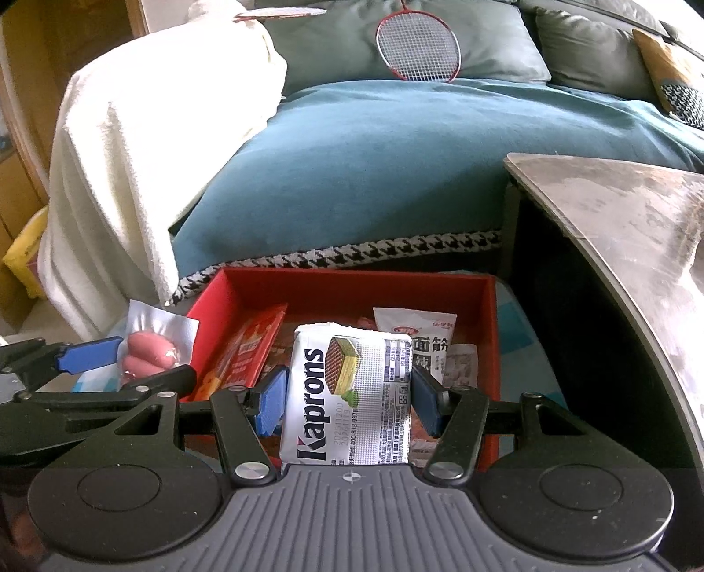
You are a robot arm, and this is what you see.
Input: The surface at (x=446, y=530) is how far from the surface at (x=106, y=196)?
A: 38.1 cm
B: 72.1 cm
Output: A
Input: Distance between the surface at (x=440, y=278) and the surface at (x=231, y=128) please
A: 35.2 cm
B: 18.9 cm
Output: A
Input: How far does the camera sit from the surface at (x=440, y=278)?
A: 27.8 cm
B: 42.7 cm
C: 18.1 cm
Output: A
